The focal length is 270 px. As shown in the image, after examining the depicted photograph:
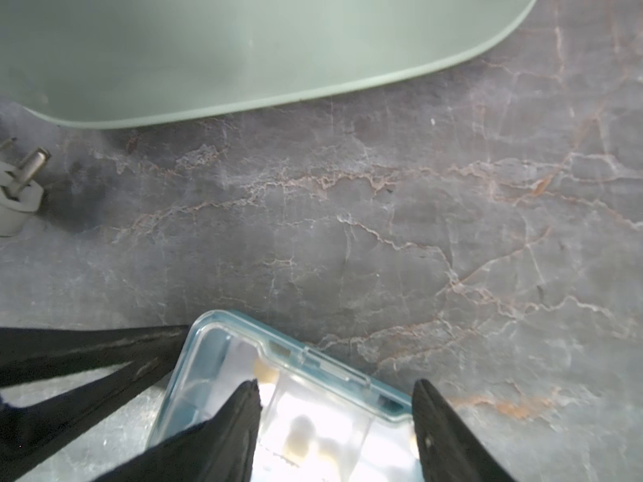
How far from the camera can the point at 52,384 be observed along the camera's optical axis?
13.8cm

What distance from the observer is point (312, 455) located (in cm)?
11.3

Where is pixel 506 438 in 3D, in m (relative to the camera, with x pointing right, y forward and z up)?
(0.078, 0.109, -0.077)

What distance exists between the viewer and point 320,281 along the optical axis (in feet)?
0.400

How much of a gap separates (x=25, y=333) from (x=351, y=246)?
11.1 cm

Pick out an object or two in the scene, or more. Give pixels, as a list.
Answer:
- rectangular pillbox (224, 354)

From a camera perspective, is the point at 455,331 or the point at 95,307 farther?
the point at 95,307

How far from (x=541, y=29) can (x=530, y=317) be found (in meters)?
0.118

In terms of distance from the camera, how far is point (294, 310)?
123mm

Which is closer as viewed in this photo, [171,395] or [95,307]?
[171,395]

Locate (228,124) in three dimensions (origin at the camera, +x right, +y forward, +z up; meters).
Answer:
(-0.044, 0.131, 0.052)

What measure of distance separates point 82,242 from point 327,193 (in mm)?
122

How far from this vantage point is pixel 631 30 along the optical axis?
0.356 ft

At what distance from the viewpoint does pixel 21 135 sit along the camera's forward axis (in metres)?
0.145

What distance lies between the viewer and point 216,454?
65 millimetres

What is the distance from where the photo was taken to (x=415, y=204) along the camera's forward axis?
118mm

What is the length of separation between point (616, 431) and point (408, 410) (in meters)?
0.089
